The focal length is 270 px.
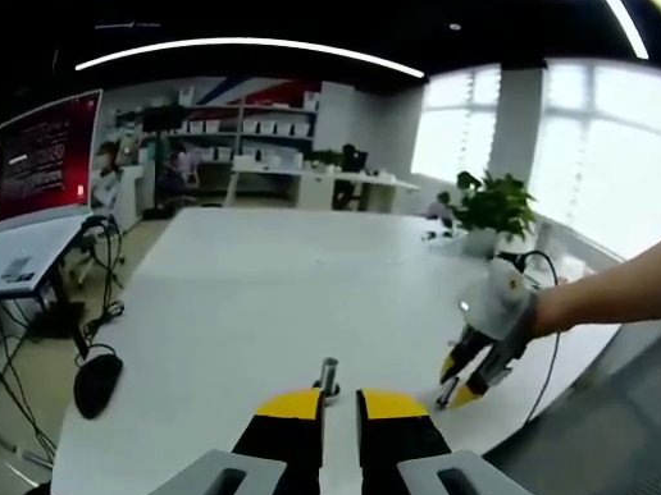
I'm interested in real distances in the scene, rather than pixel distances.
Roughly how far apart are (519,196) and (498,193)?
0.10 m

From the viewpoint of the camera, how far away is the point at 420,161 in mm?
4346

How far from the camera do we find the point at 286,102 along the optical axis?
5.13 m

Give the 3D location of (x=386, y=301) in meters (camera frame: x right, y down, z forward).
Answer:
(0.124, 0.118, 0.584)

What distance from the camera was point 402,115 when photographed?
490.7 cm

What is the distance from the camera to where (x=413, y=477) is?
4.6 cm

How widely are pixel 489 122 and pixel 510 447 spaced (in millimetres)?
3713

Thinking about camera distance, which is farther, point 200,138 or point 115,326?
point 200,138

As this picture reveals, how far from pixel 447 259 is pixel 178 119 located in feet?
13.18

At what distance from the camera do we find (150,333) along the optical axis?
375 millimetres

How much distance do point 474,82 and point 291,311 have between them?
13.697 feet

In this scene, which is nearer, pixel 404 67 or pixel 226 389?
pixel 226 389

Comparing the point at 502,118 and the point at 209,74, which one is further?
the point at 209,74

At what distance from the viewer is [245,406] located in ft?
0.95

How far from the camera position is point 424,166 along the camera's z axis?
4.25 metres

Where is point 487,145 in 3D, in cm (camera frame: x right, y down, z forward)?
(200.8, -137.1, 291.1)

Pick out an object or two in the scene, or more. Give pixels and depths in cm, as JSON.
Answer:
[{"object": "small upright metal post", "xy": [328, 375], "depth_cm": 30.2}]

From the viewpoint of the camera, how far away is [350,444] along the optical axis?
25.5cm
